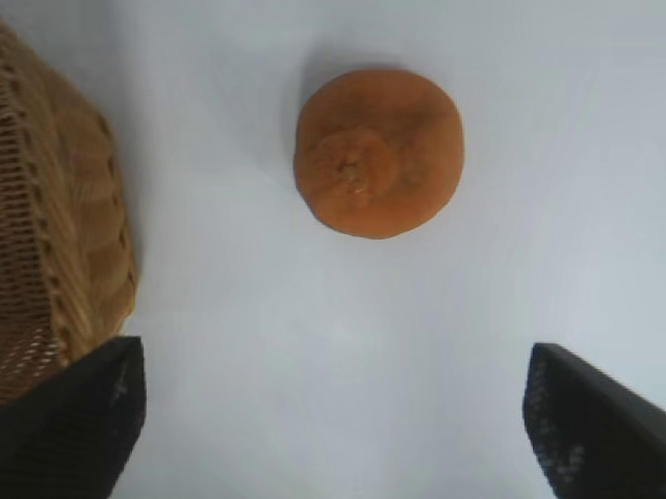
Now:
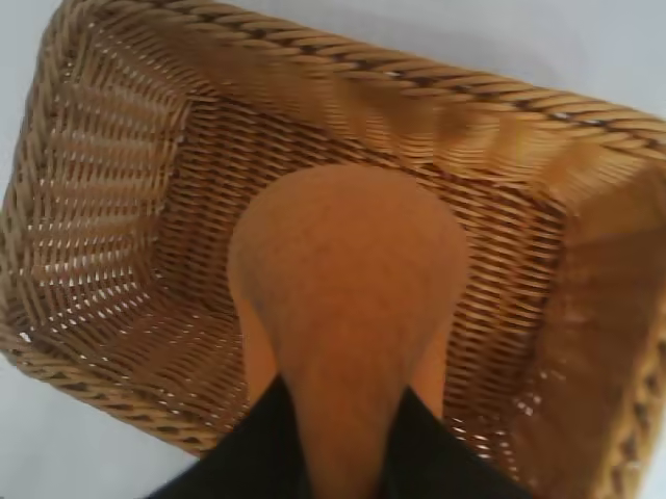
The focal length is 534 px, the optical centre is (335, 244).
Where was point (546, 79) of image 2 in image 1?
out of view
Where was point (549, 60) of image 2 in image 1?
out of view
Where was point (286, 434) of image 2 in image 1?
on the gripper
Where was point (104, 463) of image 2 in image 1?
out of view
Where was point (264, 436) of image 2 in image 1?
on the gripper
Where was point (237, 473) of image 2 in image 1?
on the gripper
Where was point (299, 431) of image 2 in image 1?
on the gripper
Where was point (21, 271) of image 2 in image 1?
out of view
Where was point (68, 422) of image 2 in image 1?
out of view
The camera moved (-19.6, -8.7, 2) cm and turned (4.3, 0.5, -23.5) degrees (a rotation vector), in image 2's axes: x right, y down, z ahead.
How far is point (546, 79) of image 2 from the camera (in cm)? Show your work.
In image 1: out of view, so can't triangulate
Depth ≈ 27.6 cm
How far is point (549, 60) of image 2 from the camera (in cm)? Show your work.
In image 1: out of view, so can't triangulate
Depth ≈ 27.5 cm
